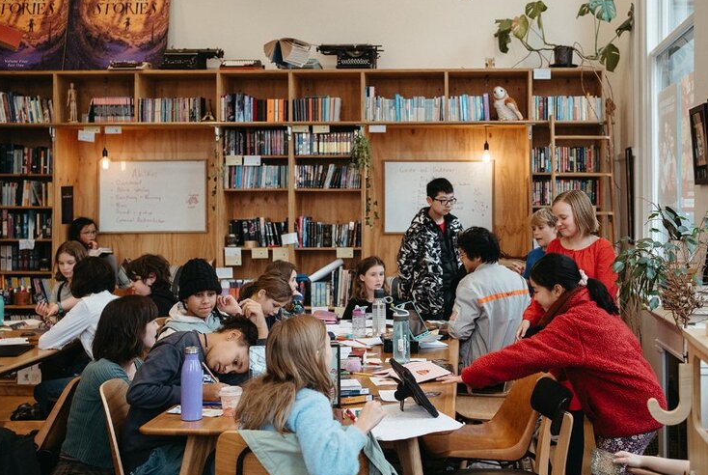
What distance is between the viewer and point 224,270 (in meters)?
7.19

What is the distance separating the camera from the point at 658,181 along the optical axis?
229 inches

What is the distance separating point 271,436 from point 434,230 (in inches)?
139

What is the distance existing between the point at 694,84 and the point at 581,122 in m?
2.07

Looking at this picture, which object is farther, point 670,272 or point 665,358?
point 665,358

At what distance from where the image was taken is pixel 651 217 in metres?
3.91

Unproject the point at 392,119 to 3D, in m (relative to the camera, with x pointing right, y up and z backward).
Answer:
(0.35, 1.07, -6.97)

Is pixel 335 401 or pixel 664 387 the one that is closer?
pixel 335 401

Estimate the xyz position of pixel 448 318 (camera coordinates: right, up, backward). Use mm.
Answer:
(702, -601, -5703)

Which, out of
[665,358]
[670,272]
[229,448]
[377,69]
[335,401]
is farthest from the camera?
[377,69]

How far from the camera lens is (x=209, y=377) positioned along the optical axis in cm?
330

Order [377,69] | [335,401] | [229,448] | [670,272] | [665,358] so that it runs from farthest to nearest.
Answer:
[377,69]
[665,358]
[670,272]
[335,401]
[229,448]

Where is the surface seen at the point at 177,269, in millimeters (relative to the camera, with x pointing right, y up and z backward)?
(-1632, -299, -7122)

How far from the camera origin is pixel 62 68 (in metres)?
7.50

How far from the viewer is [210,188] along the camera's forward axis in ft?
24.4

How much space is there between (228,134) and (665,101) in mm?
3818

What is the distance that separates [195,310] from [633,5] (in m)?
4.67

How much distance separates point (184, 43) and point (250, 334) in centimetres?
490

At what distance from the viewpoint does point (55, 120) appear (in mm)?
7189

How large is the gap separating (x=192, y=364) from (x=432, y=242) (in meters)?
3.09

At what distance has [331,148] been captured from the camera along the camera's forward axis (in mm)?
7039

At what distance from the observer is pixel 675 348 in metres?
3.99

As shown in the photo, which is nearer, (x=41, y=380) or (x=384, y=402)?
(x=384, y=402)
